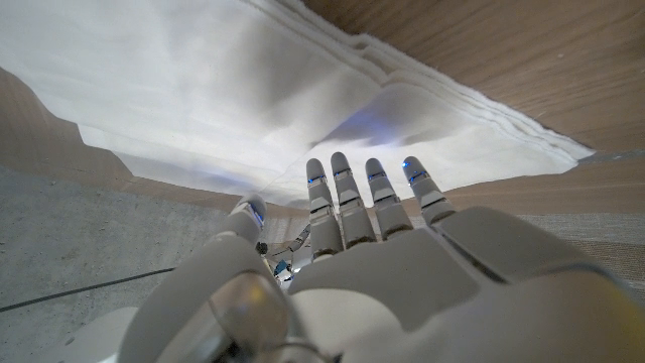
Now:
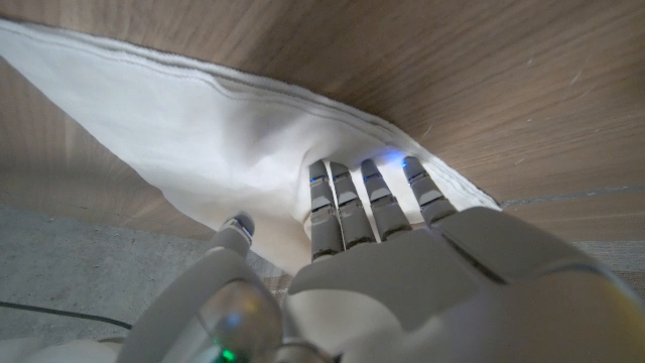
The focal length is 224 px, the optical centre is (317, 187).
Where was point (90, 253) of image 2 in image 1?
[95, 216]
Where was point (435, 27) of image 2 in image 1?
out of view
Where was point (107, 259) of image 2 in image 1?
[112, 222]
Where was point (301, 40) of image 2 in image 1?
out of view
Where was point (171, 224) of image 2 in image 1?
[171, 189]
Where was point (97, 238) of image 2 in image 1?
[100, 202]
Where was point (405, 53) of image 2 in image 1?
out of view
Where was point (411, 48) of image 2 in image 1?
out of view
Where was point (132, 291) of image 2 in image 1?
[139, 253]
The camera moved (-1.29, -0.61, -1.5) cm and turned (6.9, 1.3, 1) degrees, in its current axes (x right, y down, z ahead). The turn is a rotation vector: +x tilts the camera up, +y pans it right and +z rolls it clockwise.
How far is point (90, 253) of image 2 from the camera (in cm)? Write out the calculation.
Match in image 1: (95, 216)
Lens distortion: small
Corrected for the turn = (95, 216) rotated by (-6.9, -1.3, -1) degrees = (80, 249)
Shift in x = 80 - 90 = -10 px
Pixels from centre = 80 - 317 = -237 px
Depth = (focal length * move right - pixels from centre * move ahead) / shift = (224 * (-1.29) - (-237) * (-1.5)) / (-10) = (-288.96 - 355.5) / (-10) = -644.46 / (-10) = 64.4 cm
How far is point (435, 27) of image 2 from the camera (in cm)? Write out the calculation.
Match in image 1: out of view, so can't triangulate
Estimated depth: about 9.6 cm
